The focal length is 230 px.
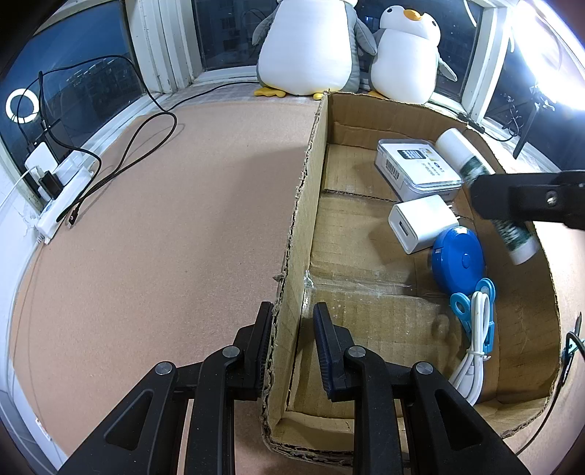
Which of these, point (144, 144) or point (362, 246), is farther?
point (144, 144)

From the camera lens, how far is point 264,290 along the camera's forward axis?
0.472 feet

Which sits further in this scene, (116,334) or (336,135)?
(336,135)

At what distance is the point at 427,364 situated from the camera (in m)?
0.064

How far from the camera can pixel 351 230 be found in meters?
0.164

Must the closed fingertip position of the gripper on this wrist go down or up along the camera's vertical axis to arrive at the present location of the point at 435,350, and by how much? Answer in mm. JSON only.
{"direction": "down", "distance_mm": 30}

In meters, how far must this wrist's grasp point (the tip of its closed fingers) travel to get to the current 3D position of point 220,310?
0.048

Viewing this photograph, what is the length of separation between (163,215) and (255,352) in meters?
0.165

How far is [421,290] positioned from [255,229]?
0.130m

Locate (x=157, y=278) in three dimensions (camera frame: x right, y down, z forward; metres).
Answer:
(-0.105, 0.023, 0.149)

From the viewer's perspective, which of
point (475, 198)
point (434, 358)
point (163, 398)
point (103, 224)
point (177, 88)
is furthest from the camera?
point (177, 88)

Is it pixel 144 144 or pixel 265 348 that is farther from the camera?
pixel 144 144

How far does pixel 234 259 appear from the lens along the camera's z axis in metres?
0.156

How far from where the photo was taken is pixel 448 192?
0.161m

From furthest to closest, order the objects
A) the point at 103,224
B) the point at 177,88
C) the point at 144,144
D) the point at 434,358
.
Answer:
the point at 177,88
the point at 144,144
the point at 103,224
the point at 434,358

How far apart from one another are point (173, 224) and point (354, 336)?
16.7 centimetres

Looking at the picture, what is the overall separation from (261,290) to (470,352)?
0.139m

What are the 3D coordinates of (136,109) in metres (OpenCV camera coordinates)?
(-0.352, -0.311, 0.336)

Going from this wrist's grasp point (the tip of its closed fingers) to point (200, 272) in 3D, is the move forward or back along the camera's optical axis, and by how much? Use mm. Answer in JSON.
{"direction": "forward", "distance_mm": 21}

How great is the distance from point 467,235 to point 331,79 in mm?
312

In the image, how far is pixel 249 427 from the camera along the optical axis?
98 mm

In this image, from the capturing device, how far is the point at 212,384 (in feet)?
0.194

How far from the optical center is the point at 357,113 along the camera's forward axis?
0.192 metres

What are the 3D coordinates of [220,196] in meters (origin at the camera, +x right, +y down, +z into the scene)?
(-0.065, -0.047, 0.189)

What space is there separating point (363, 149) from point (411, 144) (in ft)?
0.173

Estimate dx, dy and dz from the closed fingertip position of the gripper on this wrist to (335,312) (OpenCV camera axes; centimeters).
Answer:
(2.5, 0.4, 0.1)

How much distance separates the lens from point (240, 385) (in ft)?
0.210
